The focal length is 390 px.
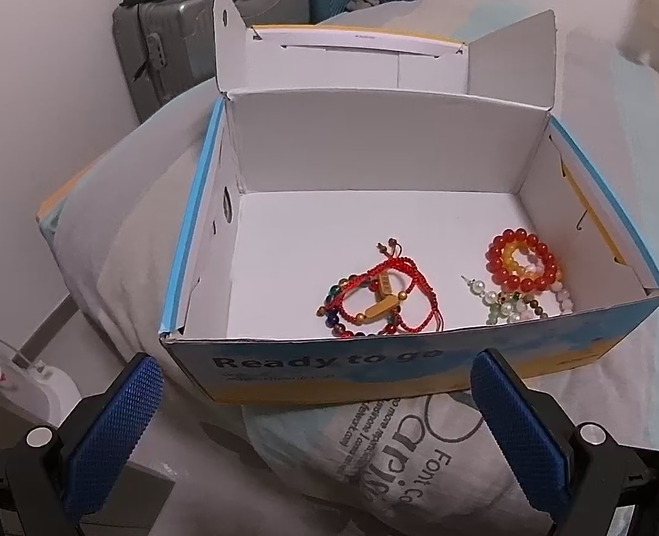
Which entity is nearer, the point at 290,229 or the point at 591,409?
the point at 591,409

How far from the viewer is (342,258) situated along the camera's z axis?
36.1 centimetres

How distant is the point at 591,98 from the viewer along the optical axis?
2.190 feet

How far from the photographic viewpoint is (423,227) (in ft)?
1.278

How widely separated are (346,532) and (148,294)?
0.642m

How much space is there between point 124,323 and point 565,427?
15.93 inches

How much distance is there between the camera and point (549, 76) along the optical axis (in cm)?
33.7

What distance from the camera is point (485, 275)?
35.5 centimetres

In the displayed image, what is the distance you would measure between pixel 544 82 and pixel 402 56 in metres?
0.245

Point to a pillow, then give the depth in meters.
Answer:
(118, 229), 0.395 meters

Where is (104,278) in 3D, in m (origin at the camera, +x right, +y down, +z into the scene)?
(-0.249, 0.013, 0.377)

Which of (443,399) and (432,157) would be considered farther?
(432,157)

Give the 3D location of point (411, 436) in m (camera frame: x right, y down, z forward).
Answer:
(0.066, 0.135, 0.285)

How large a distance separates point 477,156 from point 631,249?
0.651 ft

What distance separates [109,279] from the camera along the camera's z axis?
0.374m

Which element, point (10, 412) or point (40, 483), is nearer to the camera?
point (40, 483)

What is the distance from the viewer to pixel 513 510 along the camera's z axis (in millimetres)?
247

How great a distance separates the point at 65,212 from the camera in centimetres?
43.2
